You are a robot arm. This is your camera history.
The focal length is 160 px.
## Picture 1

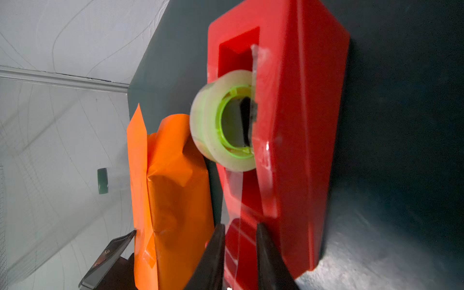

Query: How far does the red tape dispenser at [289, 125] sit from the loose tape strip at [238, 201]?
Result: 0.060 m
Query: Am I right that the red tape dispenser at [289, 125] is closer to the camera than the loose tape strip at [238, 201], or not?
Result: yes
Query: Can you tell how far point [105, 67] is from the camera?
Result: 0.559 m
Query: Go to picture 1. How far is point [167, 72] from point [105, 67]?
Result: 0.386 m
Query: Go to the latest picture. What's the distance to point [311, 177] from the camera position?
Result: 0.087 m
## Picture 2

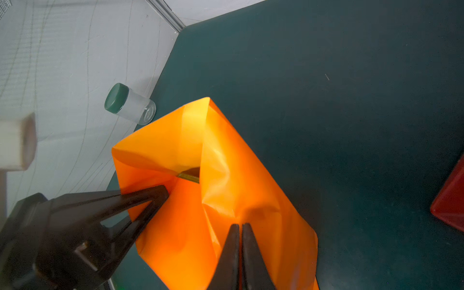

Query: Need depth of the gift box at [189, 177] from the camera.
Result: 0.165 m
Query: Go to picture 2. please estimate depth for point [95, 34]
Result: 0.480 m
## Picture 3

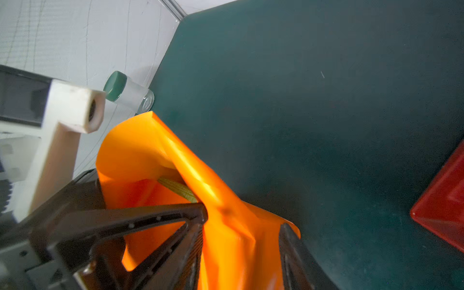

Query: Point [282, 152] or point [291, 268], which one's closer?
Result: point [291, 268]
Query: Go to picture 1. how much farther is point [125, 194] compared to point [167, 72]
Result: 0.343 m
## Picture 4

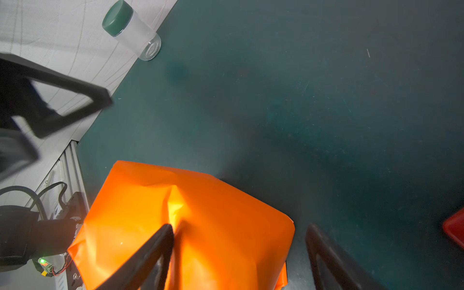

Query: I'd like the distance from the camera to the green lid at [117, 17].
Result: 0.374 m
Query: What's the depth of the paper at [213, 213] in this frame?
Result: 0.095 m
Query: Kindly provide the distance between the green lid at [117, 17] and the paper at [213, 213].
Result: 0.490 m
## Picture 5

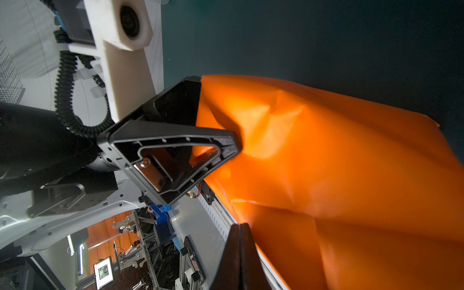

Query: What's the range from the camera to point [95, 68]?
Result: 0.130 m
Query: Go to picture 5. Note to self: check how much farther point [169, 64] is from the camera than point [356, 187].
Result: 0.453 m
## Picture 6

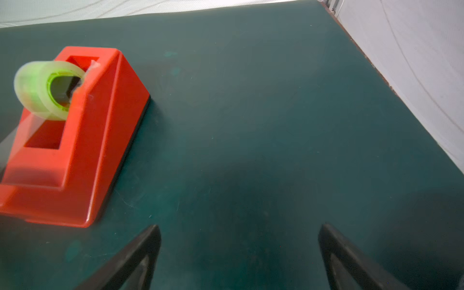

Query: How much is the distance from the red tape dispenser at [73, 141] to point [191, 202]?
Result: 0.106 m
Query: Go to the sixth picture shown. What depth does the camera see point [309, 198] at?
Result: 0.159 m
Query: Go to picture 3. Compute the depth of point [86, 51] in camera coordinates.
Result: 0.479 m
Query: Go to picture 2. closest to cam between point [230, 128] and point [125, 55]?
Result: point [230, 128]
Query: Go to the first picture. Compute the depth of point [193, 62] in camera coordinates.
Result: 0.255 m
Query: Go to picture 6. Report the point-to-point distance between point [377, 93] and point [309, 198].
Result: 0.181 m
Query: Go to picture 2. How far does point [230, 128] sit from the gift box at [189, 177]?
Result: 0.086 m
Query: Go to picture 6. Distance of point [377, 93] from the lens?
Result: 0.226 m
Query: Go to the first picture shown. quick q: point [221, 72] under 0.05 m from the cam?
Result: no
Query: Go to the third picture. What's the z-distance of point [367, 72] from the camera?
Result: 0.221 m
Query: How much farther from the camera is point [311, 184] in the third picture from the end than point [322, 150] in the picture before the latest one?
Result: 0.130 m
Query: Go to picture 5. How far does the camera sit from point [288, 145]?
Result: 0.076 m
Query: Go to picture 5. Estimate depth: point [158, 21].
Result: 0.498 m
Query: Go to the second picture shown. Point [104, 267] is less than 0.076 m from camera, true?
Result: no
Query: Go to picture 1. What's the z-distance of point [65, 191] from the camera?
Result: 0.576 m
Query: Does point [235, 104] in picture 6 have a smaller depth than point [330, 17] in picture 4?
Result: yes
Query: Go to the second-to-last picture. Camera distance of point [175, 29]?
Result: 0.444 m
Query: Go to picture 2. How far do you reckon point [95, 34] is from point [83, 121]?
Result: 0.247 m
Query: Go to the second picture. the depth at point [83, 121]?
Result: 0.498 m
